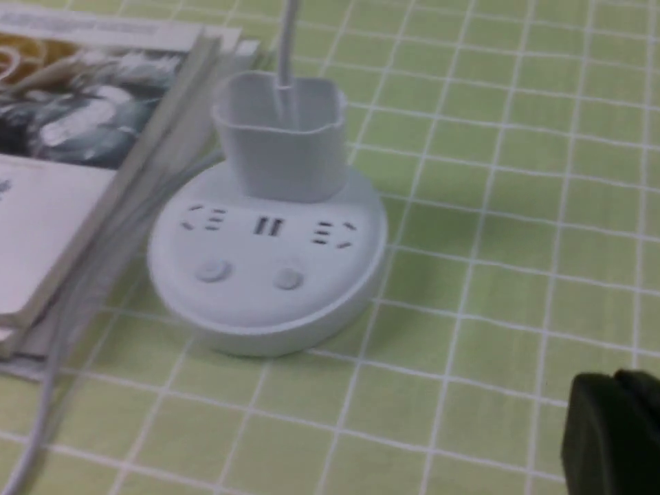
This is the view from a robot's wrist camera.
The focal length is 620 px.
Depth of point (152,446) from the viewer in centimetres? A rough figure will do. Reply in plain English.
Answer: Point (152,446) sits 32cm from the camera.
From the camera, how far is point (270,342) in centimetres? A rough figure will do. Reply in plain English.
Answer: The camera sees point (270,342) at a depth of 34cm.
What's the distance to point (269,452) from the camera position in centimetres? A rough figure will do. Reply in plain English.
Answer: The camera sees point (269,452) at a depth of 32cm.
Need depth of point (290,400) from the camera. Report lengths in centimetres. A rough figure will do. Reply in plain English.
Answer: By my estimate, point (290,400) is 34cm from the camera.
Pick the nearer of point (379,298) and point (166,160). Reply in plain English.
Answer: Comparing point (379,298) and point (166,160), the smaller distance from the camera belongs to point (379,298).
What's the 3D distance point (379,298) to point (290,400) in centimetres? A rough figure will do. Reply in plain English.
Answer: As the crow flies, point (379,298) to point (290,400) is 8cm.
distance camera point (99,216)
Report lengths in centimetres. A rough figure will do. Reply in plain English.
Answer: The camera is separated from point (99,216) by 38cm.
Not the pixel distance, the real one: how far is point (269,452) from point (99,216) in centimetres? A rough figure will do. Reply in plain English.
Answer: The estimated distance from point (99,216) to point (269,452) is 17cm.
